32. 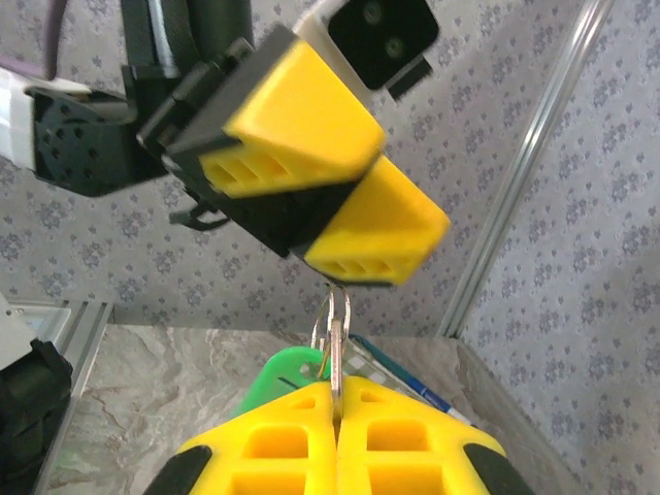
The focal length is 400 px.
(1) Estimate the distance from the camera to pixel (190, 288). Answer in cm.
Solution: 74.9 cm
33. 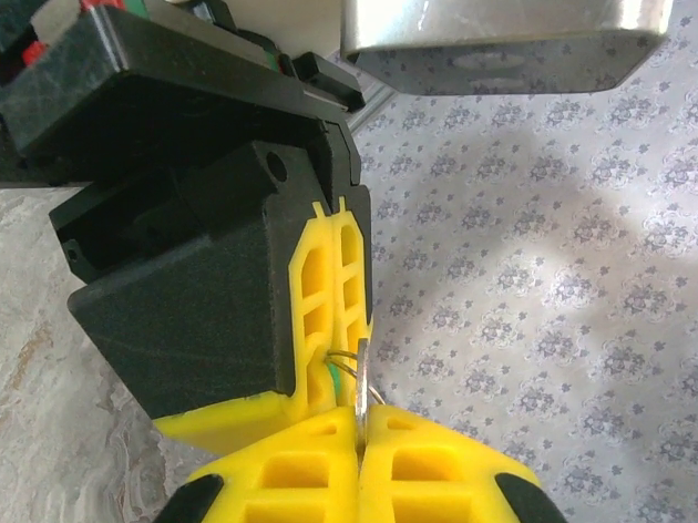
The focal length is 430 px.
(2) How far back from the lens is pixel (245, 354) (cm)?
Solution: 8.1 cm
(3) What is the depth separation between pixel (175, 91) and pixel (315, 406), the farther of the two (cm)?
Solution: 3.5 cm
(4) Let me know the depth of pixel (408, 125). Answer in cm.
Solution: 82.1 cm
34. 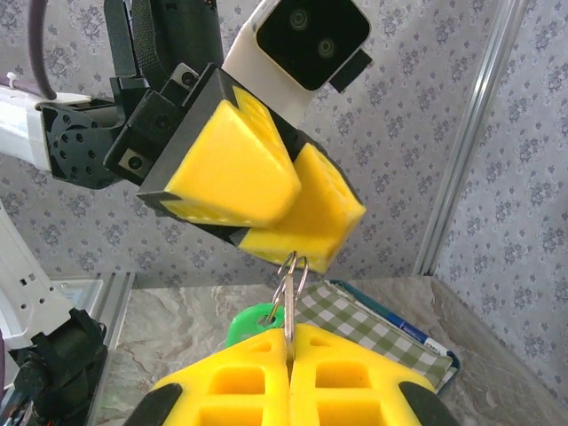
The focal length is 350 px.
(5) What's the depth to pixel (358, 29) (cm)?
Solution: 16.1 cm
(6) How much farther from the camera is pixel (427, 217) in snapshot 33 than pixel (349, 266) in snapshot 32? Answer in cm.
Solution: 61.6 cm
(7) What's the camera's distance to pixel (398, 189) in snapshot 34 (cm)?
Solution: 82.0 cm
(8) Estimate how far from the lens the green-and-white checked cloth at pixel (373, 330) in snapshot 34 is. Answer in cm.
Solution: 66.6 cm
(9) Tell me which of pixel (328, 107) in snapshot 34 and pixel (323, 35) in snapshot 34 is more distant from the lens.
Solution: pixel (328, 107) in snapshot 34
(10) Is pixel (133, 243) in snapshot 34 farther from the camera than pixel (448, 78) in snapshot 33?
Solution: yes
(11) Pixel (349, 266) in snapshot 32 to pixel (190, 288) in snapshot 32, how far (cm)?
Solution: 65.0 cm
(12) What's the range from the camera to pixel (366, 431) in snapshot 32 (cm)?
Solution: 6.9 cm
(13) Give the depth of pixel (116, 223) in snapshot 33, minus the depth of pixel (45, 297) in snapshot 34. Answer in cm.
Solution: -30.8 cm
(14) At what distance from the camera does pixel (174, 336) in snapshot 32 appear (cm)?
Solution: 68.8 cm
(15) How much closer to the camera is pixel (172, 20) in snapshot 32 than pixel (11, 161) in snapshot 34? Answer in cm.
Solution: 40.5 cm
